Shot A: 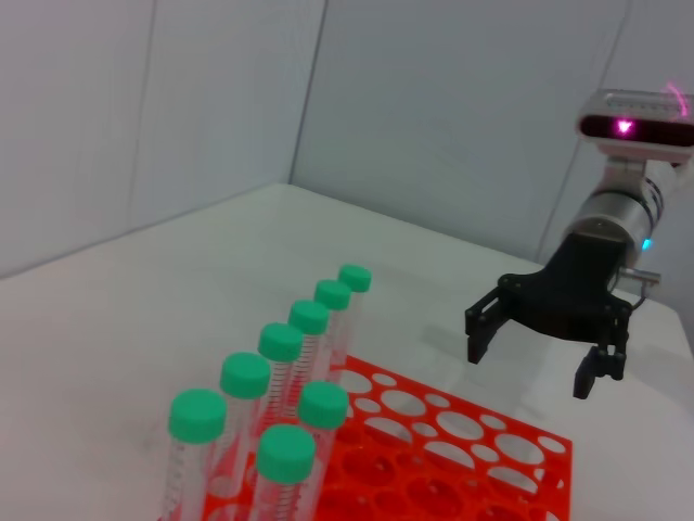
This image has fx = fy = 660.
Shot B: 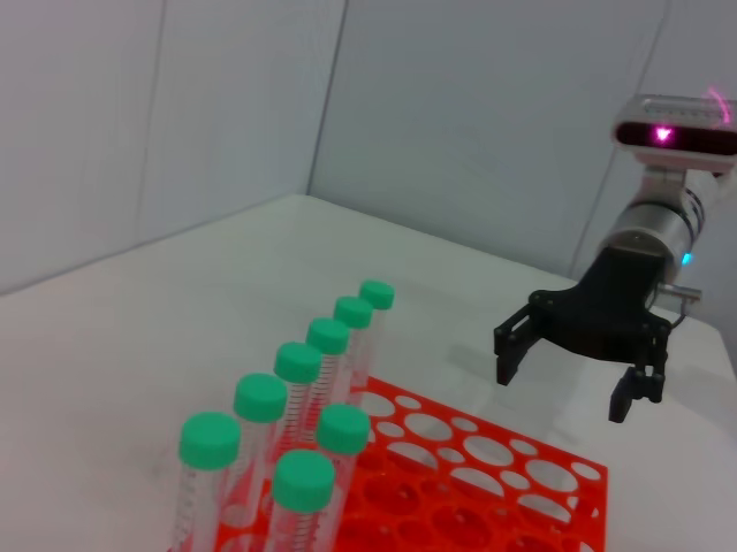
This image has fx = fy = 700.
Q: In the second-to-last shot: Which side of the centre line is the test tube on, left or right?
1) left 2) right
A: 1
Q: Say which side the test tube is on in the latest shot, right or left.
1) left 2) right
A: 1
